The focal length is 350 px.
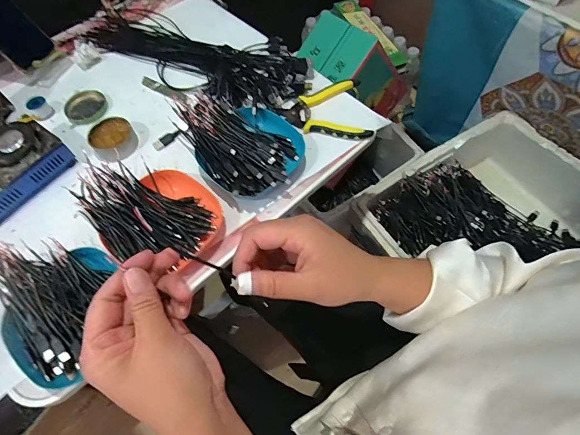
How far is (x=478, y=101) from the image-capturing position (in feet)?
2.786

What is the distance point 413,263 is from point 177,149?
1.244 ft

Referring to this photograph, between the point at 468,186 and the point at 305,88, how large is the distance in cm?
39.5

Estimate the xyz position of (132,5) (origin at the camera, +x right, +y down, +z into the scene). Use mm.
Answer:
(-319, -431, 710)

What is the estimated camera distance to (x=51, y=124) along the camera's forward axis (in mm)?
562

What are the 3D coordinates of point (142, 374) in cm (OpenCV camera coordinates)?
(-9.4, 10.0, 22.3)

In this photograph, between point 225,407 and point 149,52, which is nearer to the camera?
point 225,407

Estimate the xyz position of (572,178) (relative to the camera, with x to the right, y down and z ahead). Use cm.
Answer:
(57.7, -8.0, 71.5)

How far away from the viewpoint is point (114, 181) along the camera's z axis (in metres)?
0.453

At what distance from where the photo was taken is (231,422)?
0.840 feet

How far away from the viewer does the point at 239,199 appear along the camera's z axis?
1.586ft

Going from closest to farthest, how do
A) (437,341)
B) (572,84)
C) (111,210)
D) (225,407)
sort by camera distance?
(225,407), (437,341), (111,210), (572,84)

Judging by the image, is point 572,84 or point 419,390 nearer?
point 419,390

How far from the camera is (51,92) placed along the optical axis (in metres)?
0.602

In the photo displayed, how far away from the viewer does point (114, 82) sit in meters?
0.601

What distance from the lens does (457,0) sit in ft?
2.278

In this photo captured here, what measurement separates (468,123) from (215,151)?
73.3 cm

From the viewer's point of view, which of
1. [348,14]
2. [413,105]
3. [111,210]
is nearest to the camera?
[111,210]

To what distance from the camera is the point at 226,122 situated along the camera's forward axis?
504 millimetres

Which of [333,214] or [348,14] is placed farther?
[348,14]

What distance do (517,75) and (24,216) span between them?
920mm

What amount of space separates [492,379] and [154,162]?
0.484 meters

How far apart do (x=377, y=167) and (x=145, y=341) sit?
3.010ft
